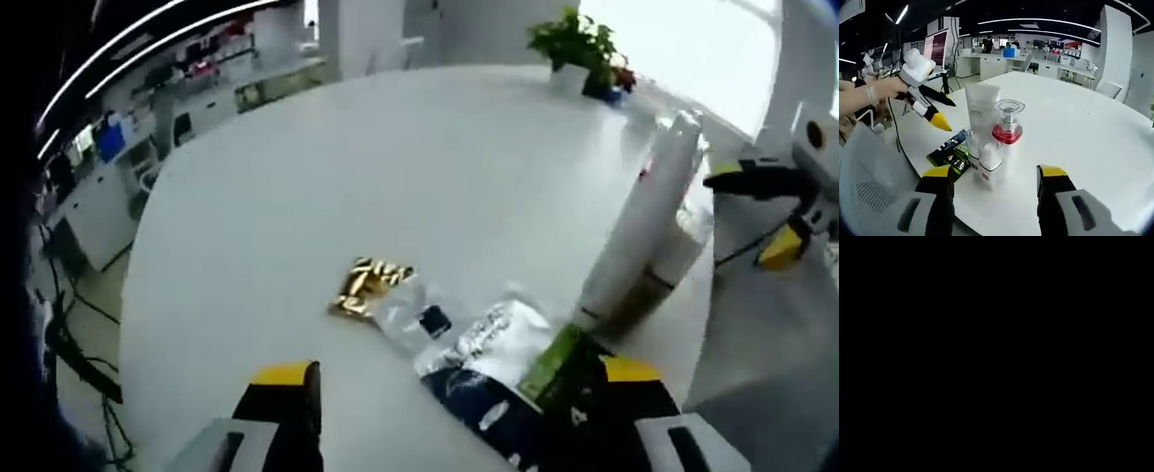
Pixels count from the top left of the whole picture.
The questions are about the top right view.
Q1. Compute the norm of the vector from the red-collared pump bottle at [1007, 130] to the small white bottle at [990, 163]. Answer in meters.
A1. 0.052 meters.

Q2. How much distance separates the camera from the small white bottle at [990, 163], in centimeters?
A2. 15.9 centimeters.

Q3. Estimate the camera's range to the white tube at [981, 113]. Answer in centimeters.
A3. 18.0 centimeters.

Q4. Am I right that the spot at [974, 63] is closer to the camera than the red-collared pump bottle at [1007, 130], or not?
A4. No.

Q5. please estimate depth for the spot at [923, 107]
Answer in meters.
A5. 0.216 meters.

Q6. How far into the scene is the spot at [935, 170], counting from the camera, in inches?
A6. 3.7 inches.

